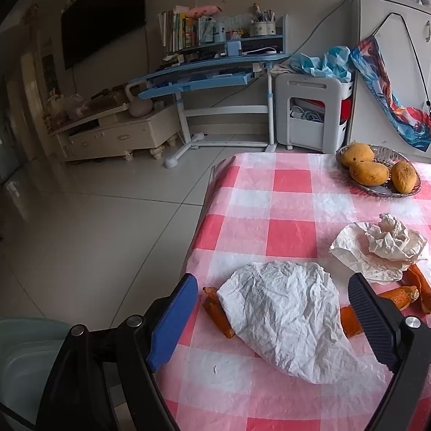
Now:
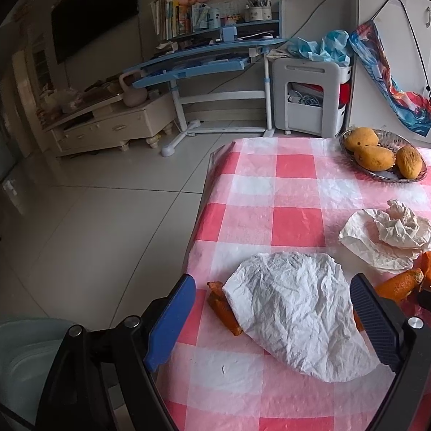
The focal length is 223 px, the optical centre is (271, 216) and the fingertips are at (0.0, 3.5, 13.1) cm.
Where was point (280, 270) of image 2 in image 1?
[272, 277]
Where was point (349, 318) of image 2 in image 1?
[336, 323]
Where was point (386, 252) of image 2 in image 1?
[377, 263]
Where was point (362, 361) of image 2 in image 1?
[348, 364]
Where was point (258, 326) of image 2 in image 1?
[249, 328]
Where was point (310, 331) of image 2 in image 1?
[298, 334]
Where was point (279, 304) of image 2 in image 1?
[270, 309]
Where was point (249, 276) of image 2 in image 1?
[242, 282]
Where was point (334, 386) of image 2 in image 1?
[321, 390]
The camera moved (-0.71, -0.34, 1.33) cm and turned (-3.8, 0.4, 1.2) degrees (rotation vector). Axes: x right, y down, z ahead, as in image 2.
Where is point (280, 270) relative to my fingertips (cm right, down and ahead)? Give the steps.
Match in image 1: (272, 277)
Lens distortion: small
With the camera's turn undone = (272, 277) rotated by (3.8, -0.4, -1.2) degrees = (272, 261)
Shift in y = 261 - 270 = -9 px, too small to triangulate
Estimated depth ≈ 17.4 cm
Right of the camera = (x - centre x) * depth / focal length = (280 - 271) * 17.4 / 223 = 0.7 cm
Down from the camera = (y - centre y) * depth / focal length = (270 - 216) * 17.4 / 223 = 4.2 cm
Offset = (right, down, depth) - fingertips = (0.7, 4.2, 17.4) - (0.0, 3.5, 13.1) = (0.7, 0.7, 4.3) cm
Between the fingers? no
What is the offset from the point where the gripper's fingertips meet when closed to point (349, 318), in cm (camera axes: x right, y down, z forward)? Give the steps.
Match in image 1: (336, 323)
Lens distortion: too large to triangulate
Estimated depth ≈ 14.5 cm
Right of the camera ≈ 5.8 cm
Down from the camera ≈ 7.5 cm
Offset = (right, down, depth) - fingertips = (5.8, 7.5, 14.5) - (0.0, 3.5, 13.1) = (5.8, 4.0, 1.4) cm
Between the fingers? no
